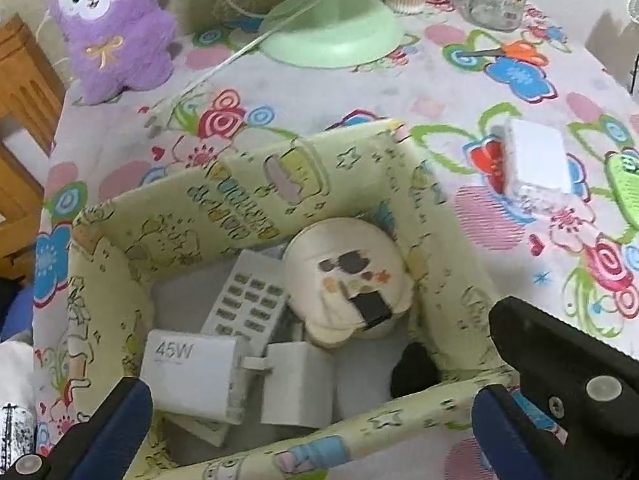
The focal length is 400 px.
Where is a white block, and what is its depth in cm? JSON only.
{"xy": [299, 384], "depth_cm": 20.2}
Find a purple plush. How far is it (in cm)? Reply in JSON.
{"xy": [117, 32], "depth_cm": 32.9}
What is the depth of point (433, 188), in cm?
18.7
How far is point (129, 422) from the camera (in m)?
0.093
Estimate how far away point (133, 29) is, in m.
0.336
